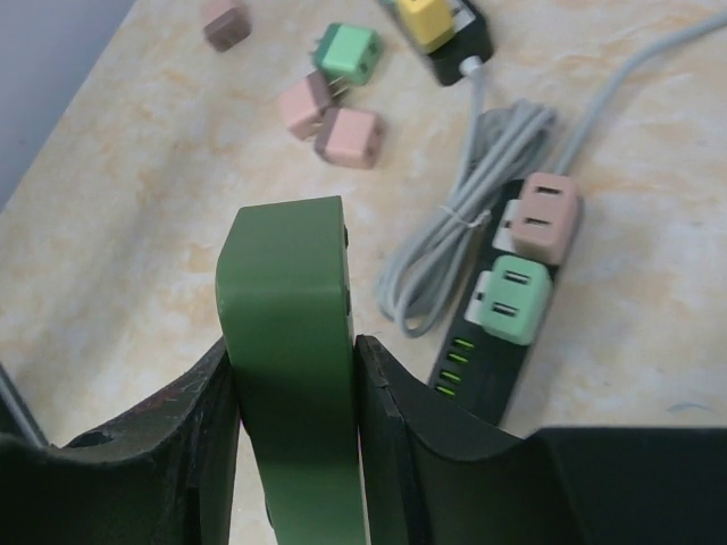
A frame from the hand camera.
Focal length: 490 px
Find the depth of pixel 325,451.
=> approximately 12.5 cm
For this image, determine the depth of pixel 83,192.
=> approximately 53.1 cm
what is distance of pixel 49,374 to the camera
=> approximately 48.1 cm
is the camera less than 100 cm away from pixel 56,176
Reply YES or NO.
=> YES
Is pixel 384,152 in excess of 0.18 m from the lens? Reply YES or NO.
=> YES
